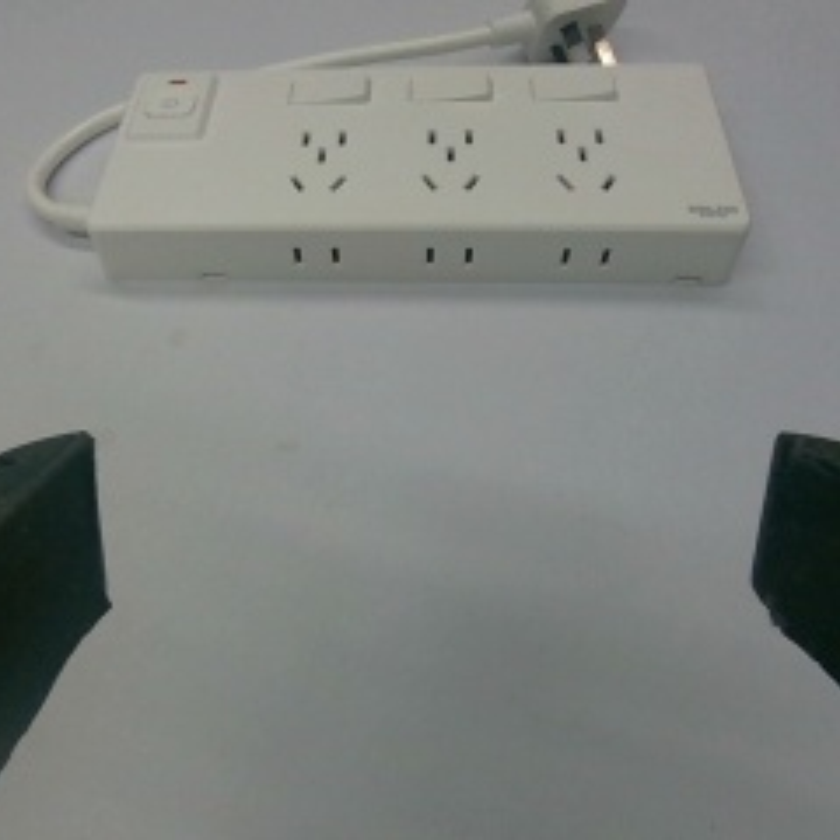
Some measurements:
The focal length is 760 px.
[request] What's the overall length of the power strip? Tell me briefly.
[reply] Somewhere around 211 millimeters.
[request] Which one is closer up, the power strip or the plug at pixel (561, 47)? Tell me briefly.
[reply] The power strip is in front.
